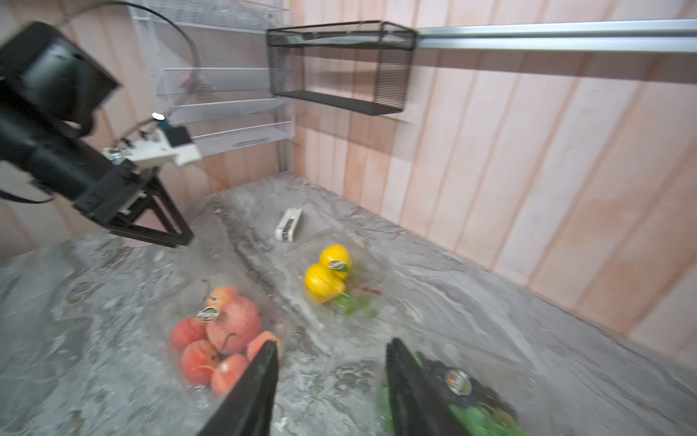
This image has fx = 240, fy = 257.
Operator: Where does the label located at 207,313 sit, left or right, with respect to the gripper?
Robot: left
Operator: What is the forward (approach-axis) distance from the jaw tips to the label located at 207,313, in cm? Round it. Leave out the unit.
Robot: 19
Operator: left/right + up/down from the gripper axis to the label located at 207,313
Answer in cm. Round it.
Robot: left by 19, then down by 19
